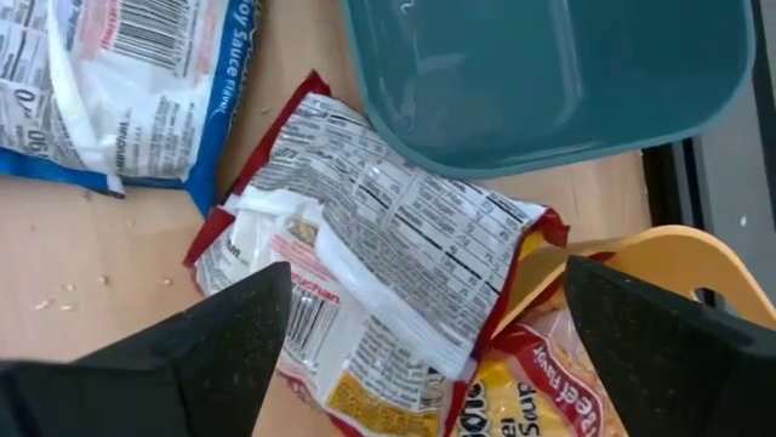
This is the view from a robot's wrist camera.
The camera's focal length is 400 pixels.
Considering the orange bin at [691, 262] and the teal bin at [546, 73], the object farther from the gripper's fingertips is the teal bin.
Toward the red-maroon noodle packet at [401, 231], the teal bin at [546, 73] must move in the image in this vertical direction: down.
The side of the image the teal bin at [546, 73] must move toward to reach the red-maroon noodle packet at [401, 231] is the left.
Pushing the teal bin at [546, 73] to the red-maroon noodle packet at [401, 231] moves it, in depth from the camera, closer
